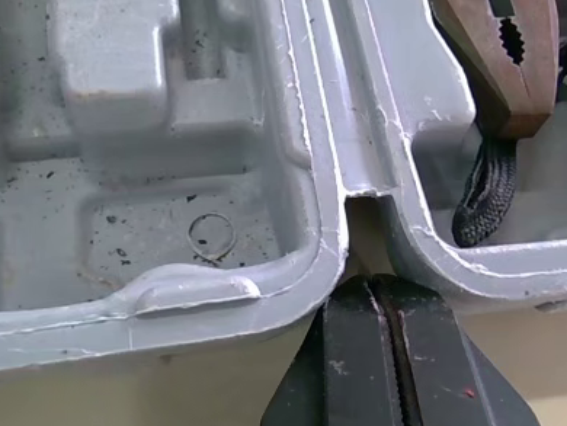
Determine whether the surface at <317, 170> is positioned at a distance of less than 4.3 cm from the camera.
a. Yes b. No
b
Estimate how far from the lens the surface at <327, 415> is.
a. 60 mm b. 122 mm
a
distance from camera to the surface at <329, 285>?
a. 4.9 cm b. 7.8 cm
b
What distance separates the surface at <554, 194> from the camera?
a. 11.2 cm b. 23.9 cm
a
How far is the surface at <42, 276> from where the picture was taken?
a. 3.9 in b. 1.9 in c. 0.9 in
a
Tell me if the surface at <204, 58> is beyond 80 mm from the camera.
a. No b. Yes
b
